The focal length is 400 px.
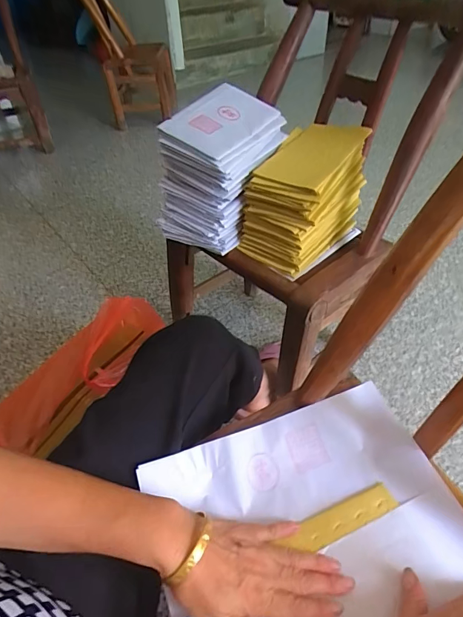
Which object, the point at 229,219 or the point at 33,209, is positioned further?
the point at 33,209

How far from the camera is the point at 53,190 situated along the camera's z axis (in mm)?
1591

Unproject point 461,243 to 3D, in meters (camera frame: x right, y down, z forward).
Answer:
(0.814, -0.228, 1.406)

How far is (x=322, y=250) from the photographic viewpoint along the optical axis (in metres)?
0.713

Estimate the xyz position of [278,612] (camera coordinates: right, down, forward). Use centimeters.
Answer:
(3.9, 25.2, 32.9)

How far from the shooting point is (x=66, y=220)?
1369 millimetres

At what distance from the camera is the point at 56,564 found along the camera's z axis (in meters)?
0.367

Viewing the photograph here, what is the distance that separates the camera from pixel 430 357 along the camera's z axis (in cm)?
91.3

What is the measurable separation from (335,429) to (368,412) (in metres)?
0.045

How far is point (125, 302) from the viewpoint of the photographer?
0.720 meters

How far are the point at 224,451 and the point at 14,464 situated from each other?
20.1 centimetres

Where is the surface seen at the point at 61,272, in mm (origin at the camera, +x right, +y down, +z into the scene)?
(-506, -107, 1183)

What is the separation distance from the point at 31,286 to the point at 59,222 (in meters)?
0.335

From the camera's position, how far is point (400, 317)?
103.3 cm

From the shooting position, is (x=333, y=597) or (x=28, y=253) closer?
(x=333, y=597)

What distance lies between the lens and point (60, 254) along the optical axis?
121.2 centimetres

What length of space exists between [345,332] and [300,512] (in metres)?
0.193

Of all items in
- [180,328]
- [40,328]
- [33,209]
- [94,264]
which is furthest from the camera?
[33,209]

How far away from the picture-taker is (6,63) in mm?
1635

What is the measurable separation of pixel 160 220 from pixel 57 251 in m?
0.611

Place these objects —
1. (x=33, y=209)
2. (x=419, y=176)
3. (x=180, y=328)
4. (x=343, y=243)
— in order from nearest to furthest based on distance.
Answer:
(x=180, y=328)
(x=419, y=176)
(x=343, y=243)
(x=33, y=209)

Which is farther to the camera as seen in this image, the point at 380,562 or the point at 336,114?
the point at 336,114

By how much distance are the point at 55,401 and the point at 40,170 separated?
1320 mm
